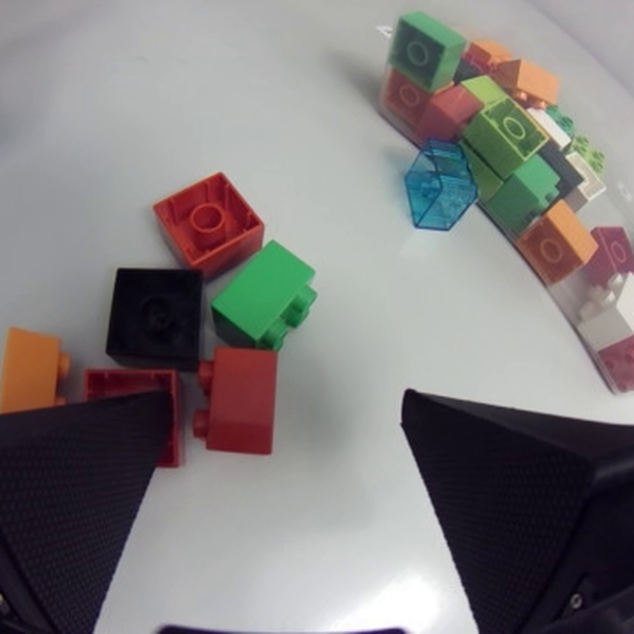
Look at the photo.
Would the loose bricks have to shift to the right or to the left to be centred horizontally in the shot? Right.
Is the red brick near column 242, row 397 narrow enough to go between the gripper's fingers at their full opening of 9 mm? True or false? False.
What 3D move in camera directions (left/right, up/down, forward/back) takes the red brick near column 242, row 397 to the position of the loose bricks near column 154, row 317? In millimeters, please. Left by 33 mm, up by 22 mm, forward by 18 mm.
